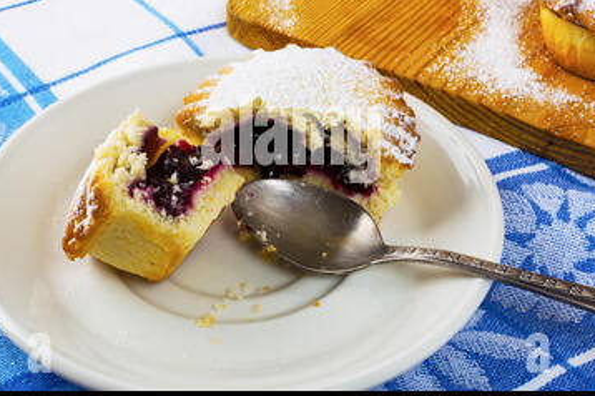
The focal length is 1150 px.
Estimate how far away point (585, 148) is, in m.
0.41
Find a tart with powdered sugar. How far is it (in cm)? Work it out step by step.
Pixel: (309, 122)
Opposite edges: (188, 95), (416, 148)
Size in pixels = √((416 - 188)² + (148 - 95)²) = 234 px
Real size ≈ 7.6 cm
Distance from the camera = focal length · real size / size in pixels = 1150 · 7.6 / 234 = 37.4 cm
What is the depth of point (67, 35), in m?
0.48
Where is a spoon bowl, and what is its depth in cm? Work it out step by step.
Pixel: (311, 227)
Opposite edges: (236, 197), (384, 253)
Size in pixels = √((384 - 236)² + (253 - 197)²) = 158 px
Real size ≈ 5.0 cm
Distance from the camera = focal length · real size / size in pixels = 1150 · 5.0 / 158 = 36.4 cm
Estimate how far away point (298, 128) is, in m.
0.37
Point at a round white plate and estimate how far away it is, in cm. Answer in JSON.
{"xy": [170, 310], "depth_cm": 33.8}
